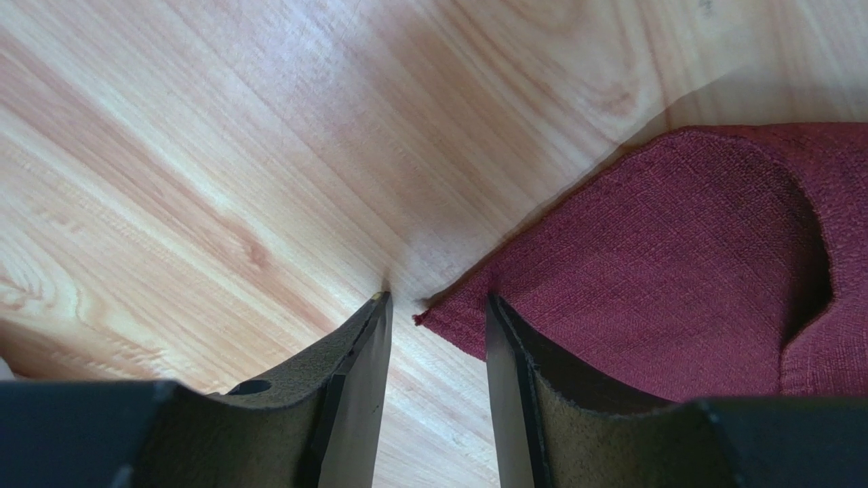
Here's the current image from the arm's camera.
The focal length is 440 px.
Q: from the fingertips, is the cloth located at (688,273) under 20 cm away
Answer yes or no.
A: Yes.
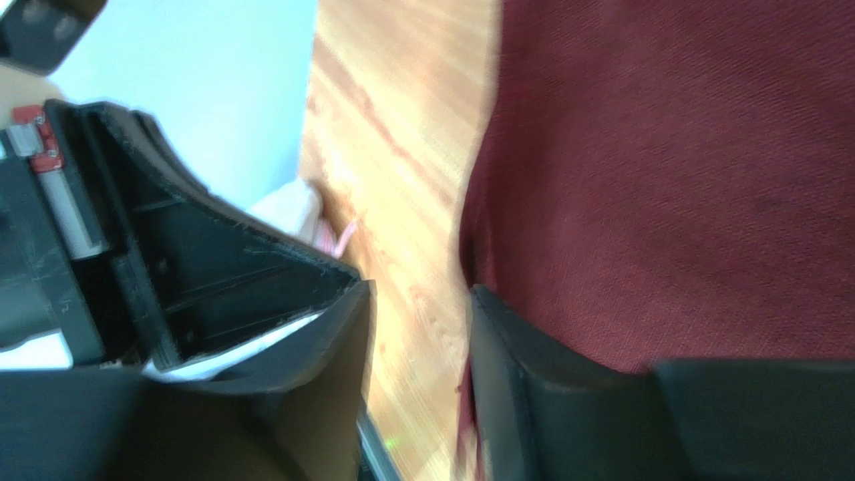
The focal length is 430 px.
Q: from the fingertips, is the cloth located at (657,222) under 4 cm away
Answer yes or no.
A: No.
